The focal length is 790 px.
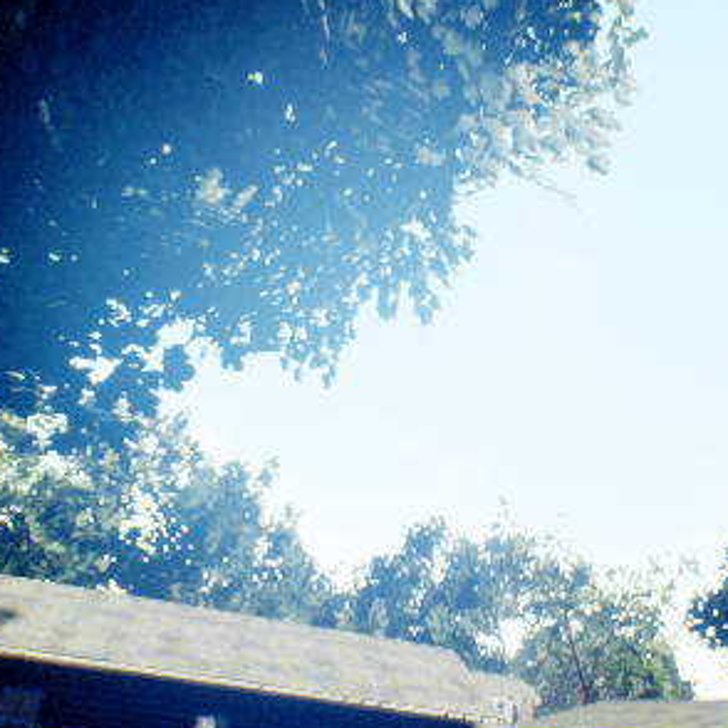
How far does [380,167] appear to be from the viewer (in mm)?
9853

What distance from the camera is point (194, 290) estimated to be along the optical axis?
1539cm

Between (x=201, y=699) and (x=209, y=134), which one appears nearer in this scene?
(x=209, y=134)

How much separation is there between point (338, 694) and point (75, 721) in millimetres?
6957

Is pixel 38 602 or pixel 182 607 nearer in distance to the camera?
pixel 38 602

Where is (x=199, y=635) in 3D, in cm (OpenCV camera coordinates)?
(-493, 845, 2607)

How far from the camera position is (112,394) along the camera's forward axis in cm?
1569

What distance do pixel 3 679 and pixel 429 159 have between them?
63.8ft

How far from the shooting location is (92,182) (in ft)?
31.8

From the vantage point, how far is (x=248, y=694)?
78.2 feet

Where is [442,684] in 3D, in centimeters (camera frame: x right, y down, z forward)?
(266, 1027, 2560)

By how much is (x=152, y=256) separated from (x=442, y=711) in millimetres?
15921

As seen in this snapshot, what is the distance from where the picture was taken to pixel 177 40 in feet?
30.2

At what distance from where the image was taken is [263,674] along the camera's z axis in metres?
23.4

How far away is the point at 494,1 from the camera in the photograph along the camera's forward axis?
339 inches

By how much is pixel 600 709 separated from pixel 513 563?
27.2 metres

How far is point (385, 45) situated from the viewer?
10090 mm

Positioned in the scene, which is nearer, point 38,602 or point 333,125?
point 333,125

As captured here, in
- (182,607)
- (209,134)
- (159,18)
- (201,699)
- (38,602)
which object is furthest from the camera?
(182,607)

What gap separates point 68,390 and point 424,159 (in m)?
8.28

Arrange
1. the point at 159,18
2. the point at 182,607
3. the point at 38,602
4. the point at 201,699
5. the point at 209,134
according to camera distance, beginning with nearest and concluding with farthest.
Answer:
the point at 159,18, the point at 209,134, the point at 201,699, the point at 38,602, the point at 182,607

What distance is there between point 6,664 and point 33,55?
2019cm

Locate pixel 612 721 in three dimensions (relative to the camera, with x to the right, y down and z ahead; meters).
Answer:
(11.13, 15.77, 34.10)
